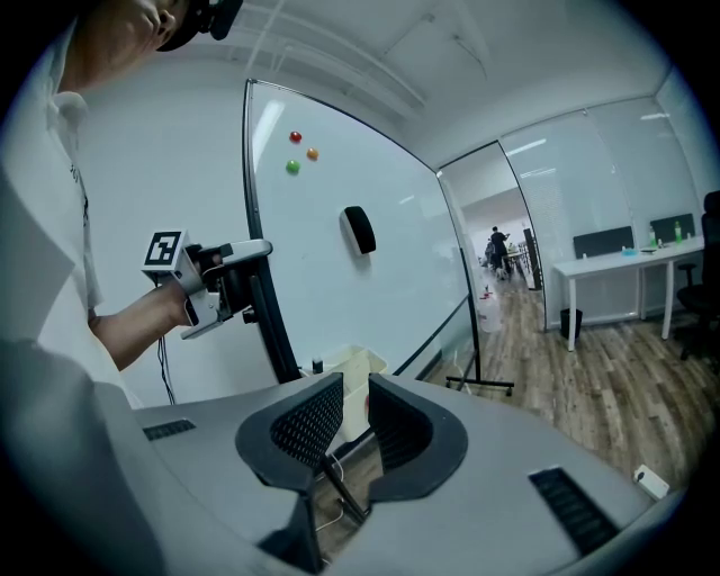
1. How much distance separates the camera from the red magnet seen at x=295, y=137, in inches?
12.1 inches.
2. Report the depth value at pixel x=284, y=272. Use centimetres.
27.5 centimetres.
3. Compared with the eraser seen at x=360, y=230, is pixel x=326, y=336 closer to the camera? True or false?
True.
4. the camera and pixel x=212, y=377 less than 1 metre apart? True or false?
True.
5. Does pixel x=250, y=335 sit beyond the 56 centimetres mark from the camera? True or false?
True.
